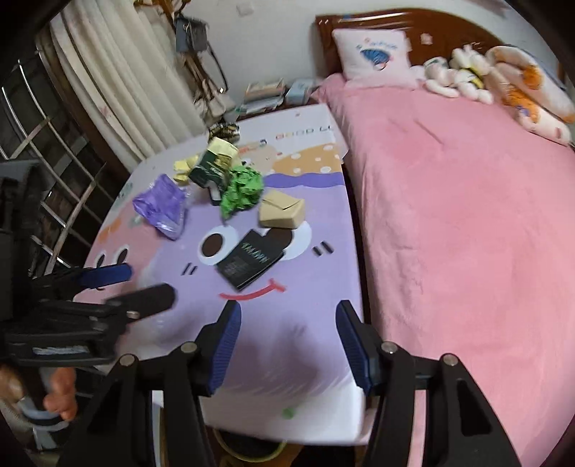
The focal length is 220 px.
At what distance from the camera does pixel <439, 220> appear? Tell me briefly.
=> Pixel <439, 220> sits 37.8 centimeters from the camera.
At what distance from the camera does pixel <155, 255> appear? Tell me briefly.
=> Pixel <155, 255> sits 33.5 centimeters from the camera.
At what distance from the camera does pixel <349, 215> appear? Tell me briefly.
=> Pixel <349, 215> sits 27.4 centimeters from the camera.
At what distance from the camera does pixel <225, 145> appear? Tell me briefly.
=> Pixel <225, 145> sits 33.9 centimeters from the camera.
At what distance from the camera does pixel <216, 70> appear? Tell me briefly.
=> Pixel <216, 70> sits 84.0 centimeters from the camera.
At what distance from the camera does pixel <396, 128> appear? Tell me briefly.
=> Pixel <396, 128> sits 55.9 centimeters from the camera.
